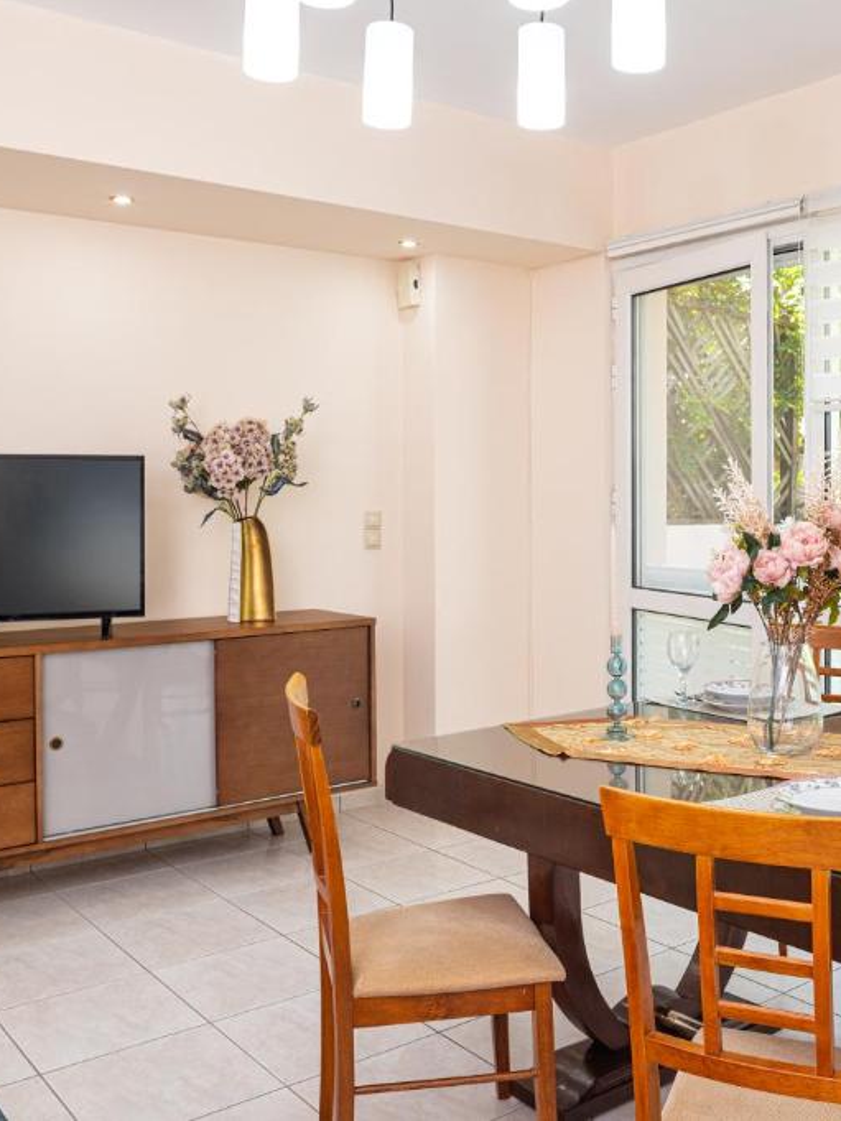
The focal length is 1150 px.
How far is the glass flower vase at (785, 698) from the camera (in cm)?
235.2
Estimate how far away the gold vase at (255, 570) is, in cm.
419.9
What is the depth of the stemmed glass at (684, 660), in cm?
264.0
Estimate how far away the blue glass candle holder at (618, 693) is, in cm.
262.3
